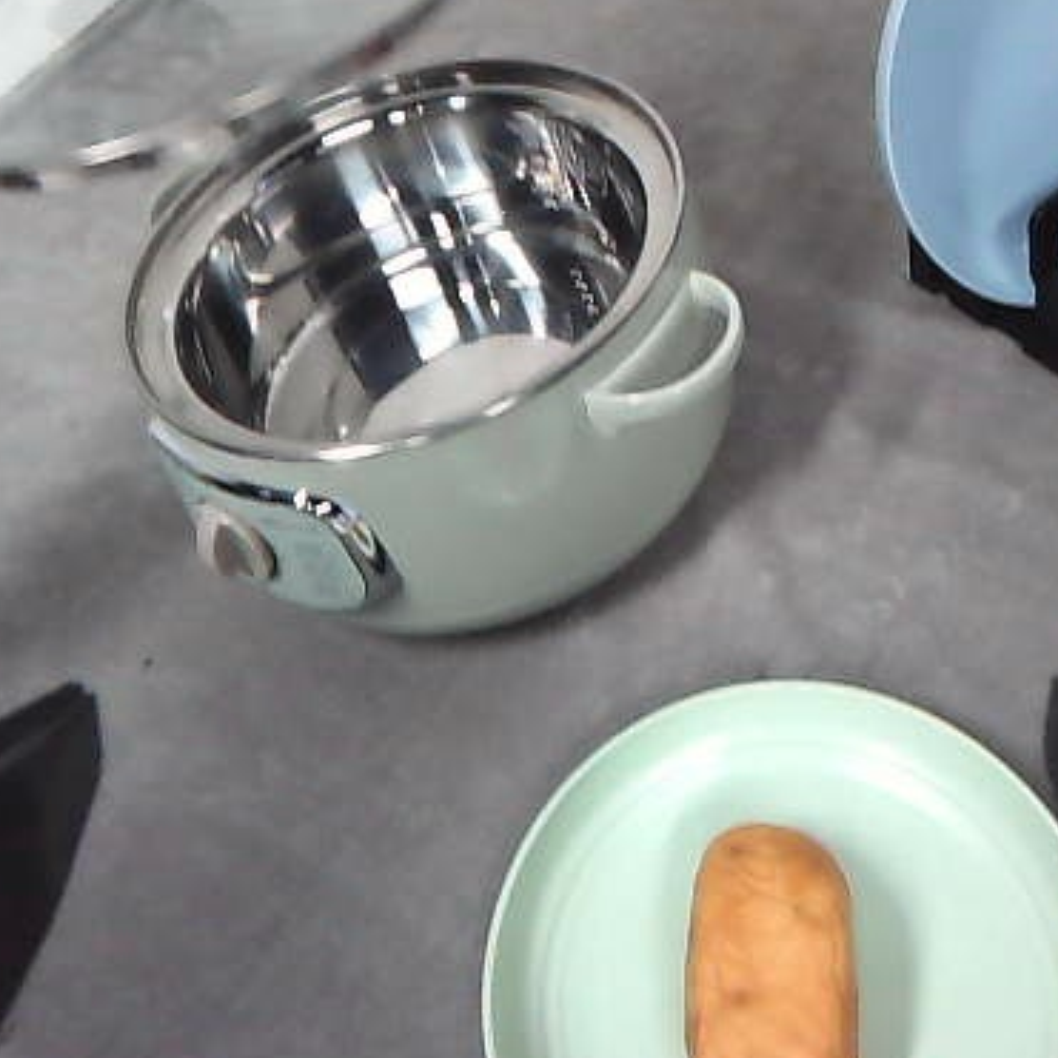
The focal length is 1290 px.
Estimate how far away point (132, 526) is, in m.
0.645
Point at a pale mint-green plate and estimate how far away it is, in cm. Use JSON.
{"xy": [591, 913], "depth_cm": 45.3}
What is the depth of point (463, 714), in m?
0.529
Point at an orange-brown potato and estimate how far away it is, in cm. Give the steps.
Pixel: (774, 968)
Edge pixels: (688, 961), (854, 961)
Span in the image = 854 - 688 = 166 px
Actual span ≈ 4.9 cm
Depth = focal length × actual span / span in the image = 1290 × 4.9 / 166 = 38.1 cm
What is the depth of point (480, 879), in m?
0.481
